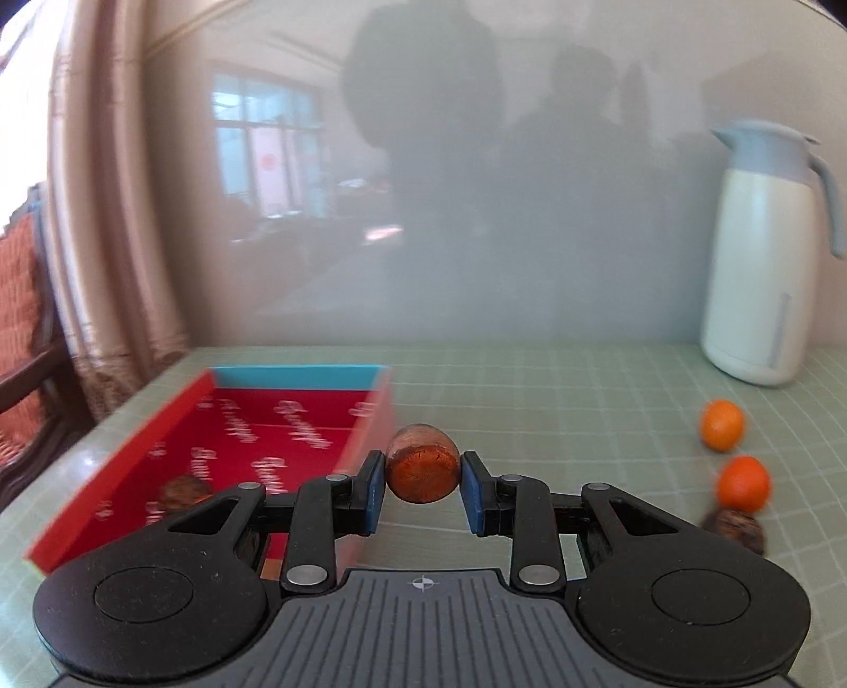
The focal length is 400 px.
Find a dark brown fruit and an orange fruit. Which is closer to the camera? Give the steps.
Dark brown fruit: pixel (422, 467), depth ≈ 12.4 cm
Orange fruit: pixel (721, 424), depth ≈ 22.8 cm
Depths: 12.4 < 22.8
Answer: dark brown fruit
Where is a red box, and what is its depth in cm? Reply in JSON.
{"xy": [275, 426], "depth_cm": 33.0}
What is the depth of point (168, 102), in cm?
42.8
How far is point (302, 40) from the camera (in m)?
0.364
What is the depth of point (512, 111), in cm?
36.4
